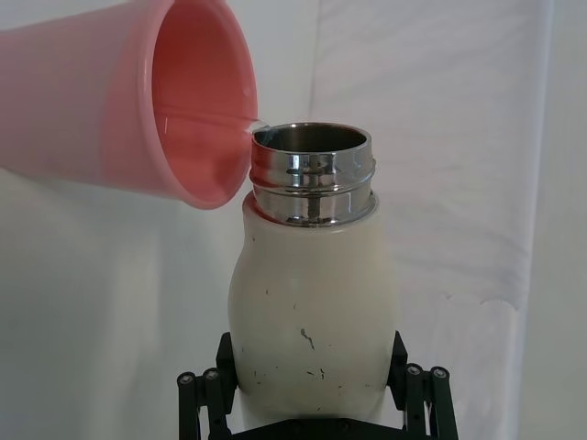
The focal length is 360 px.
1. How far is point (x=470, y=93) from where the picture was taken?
Approximately 48.2 cm.
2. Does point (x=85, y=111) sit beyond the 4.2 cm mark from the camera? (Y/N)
Y
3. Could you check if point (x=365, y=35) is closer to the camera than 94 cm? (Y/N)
Y
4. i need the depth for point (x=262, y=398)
Maybe 14.1 cm.
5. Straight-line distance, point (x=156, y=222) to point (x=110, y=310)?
Roughly 5.9 cm.
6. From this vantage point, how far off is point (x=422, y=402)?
That's 13.8 cm.
